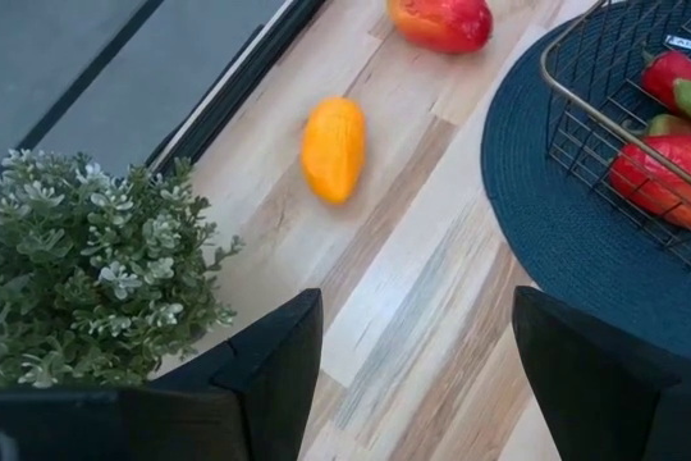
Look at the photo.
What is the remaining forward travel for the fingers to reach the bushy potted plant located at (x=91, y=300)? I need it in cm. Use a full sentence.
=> The axial distance from the jaws to the bushy potted plant located at (x=91, y=300) is 10.2 cm.
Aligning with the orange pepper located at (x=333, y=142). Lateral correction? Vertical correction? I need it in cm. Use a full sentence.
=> For the TCP to aim directly at the orange pepper located at (x=333, y=142), the required in-plane correction is 5.3 cm to the left and 0.5 cm up.
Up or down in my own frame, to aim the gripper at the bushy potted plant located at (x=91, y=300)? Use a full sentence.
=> For pointing at the bushy potted plant located at (x=91, y=300), the required vertical shift in the end effector's frame is down.
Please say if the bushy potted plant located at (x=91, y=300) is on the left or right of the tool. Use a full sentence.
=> The bushy potted plant located at (x=91, y=300) is positioned to the gripper's left.
